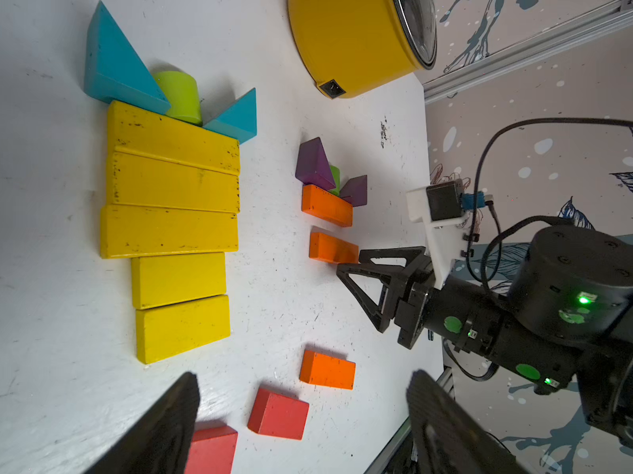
What's the lateral misalignment of the green cylinder located at <180, 96> relative to the jaws?
(A) left by 9 cm
(B) right by 9 cm
(A) left by 9 cm
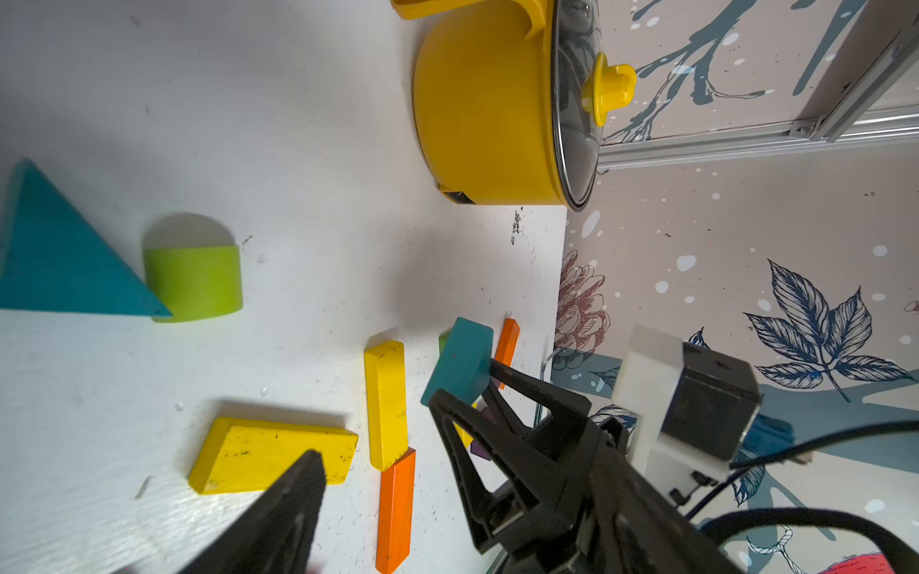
What's the lateral misalignment of the light-green rounded block located at <195, 278> relative to the jaws?
(A) left by 11 cm
(B) right by 11 cm
(A) left by 11 cm
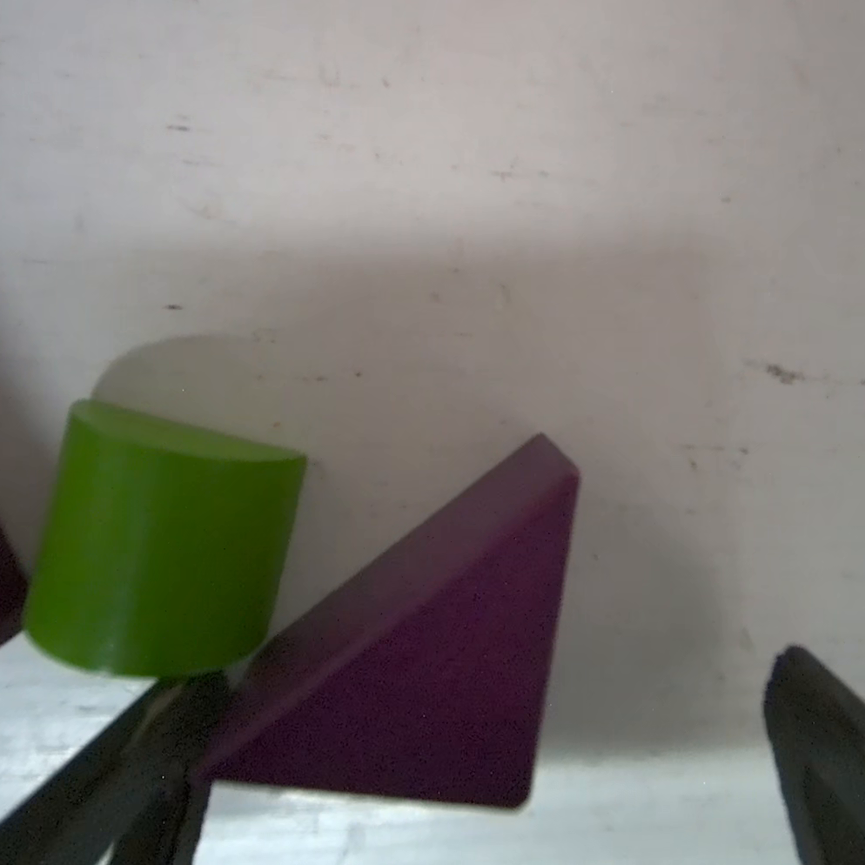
What's the lateral misalignment of the green half-round block located at <159, 545> relative to the jaws?
(A) right by 5 cm
(B) left by 5 cm
(B) left by 5 cm
